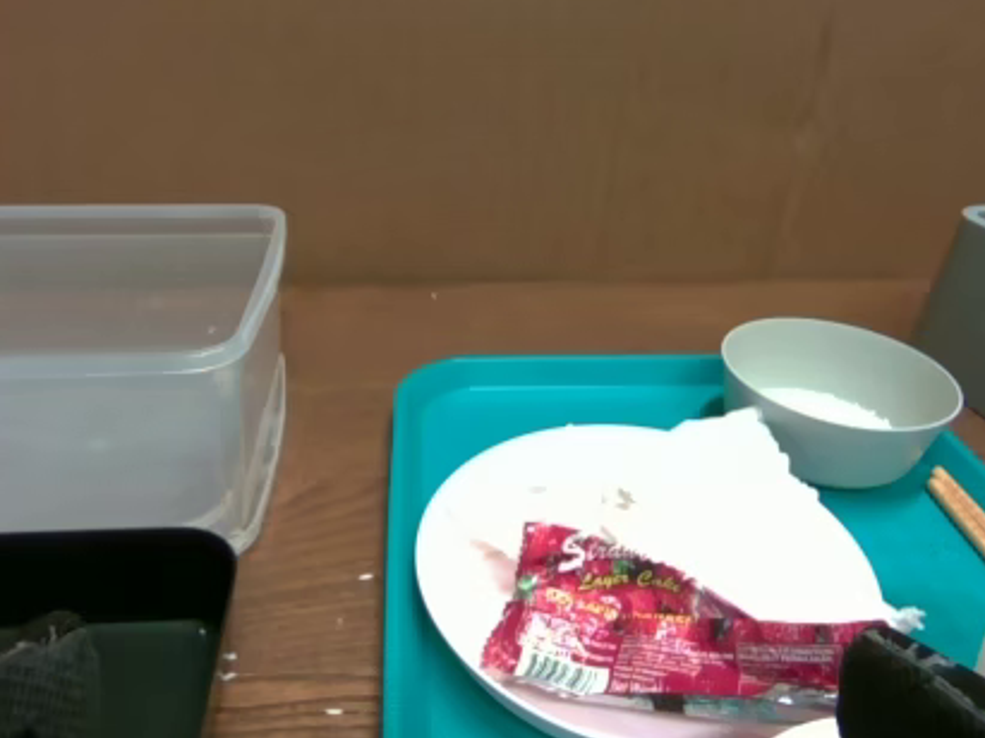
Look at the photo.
(1) Please report the left/right offset of the white plate at (x=573, y=454) from the gripper. (Unit: inches) Digits only. Count right as positive.
Solution: 2.0
(2) How far away does the bowl at (x=856, y=398) sit from the point where this was shot in inches? Digits only.
Solution: 17.3
(3) State whether the bowl at (x=856, y=398) appears left or right of the gripper.
Solution: right
